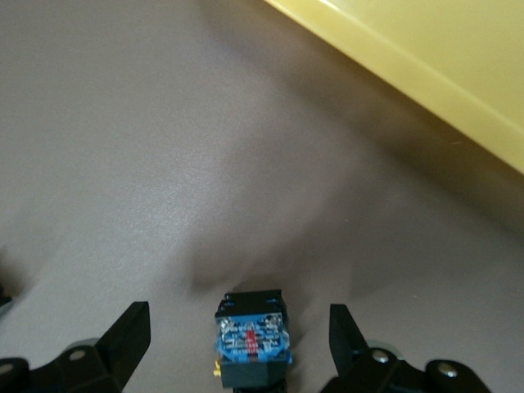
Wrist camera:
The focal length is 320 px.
The lateral shift required before the jaws line up with the yellow tray @ x=452, y=53 is 10.5 cm right.
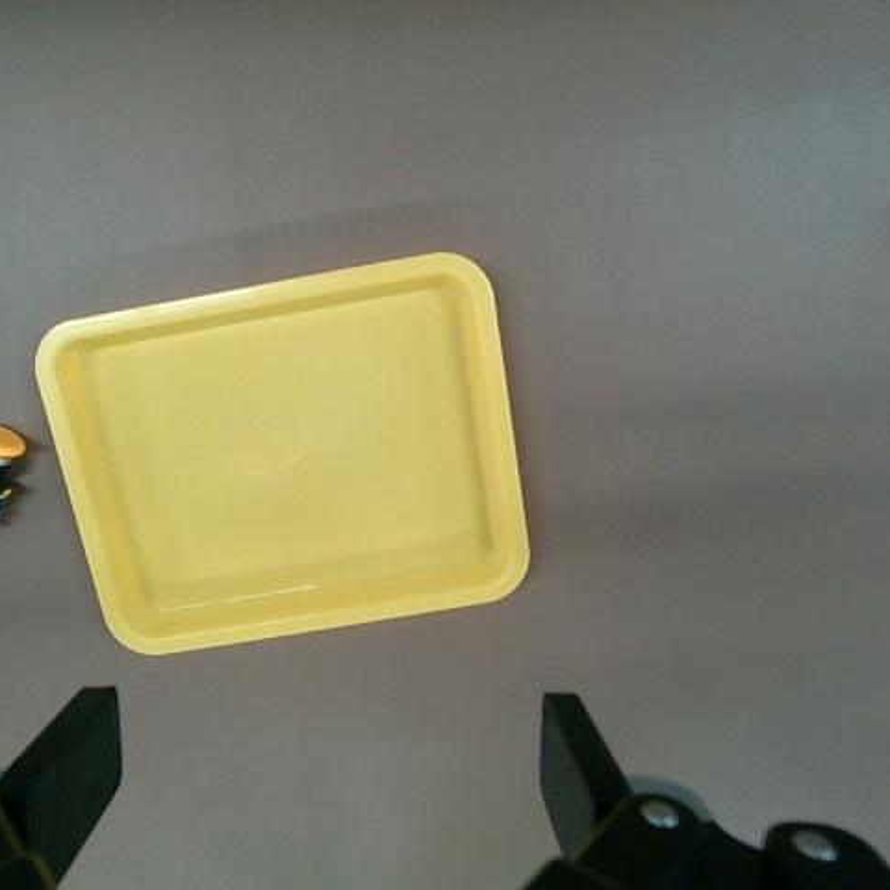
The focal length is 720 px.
The lateral shift required before the jaws line up with the yellow tray @ x=290, y=462 is 6.0 cm left.
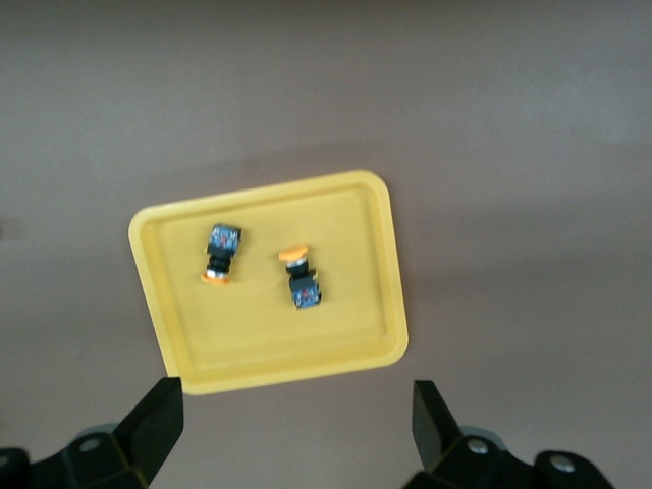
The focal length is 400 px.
The lateral shift required before the jaws line up with the yellow tray @ x=238, y=335 is 11.3 cm left.
